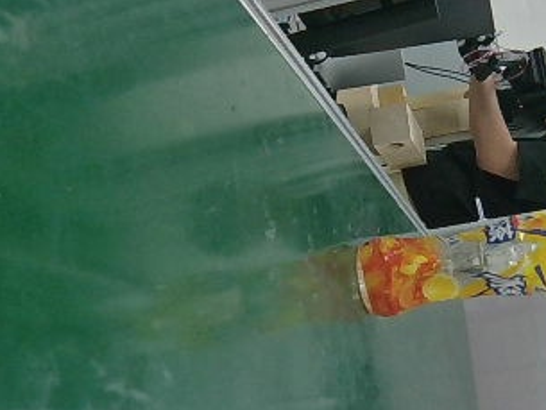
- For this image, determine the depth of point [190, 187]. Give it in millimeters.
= 341
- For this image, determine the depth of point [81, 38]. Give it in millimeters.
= 274
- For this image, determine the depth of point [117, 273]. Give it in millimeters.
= 268
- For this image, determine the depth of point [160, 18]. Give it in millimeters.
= 341
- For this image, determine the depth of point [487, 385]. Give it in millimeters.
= 1697
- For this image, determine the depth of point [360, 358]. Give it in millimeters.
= 610
